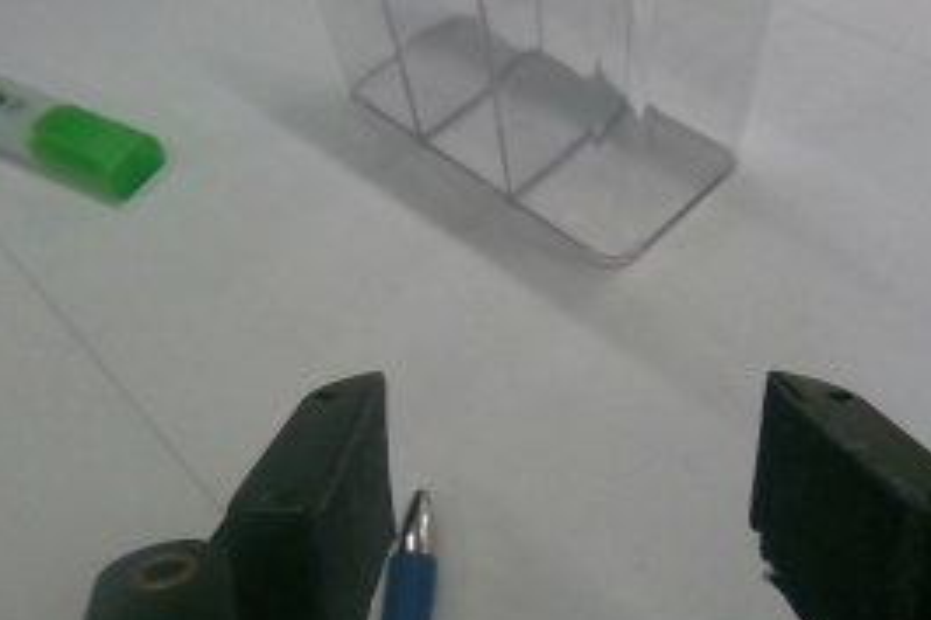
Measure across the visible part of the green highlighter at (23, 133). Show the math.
Physical size ≈ 2.6 cm
Opposite edges: (13, 160), (40, 91)
Apparent size = √((40 − 13)² + (160 − 91)²) = 74 px
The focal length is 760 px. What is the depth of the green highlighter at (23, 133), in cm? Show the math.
Distance from the camera = focal length × physical size ÷ apparent size = 760 × 2.6 ÷ 74 = 26.7 cm
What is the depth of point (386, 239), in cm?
23.0
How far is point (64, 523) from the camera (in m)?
0.193
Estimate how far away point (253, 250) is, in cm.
23.4
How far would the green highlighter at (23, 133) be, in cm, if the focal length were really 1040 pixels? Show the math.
Distance from the camera = focal length × physical size ÷ apparent size = 1040 × 2.6 ÷ 74 = 36.5 cm
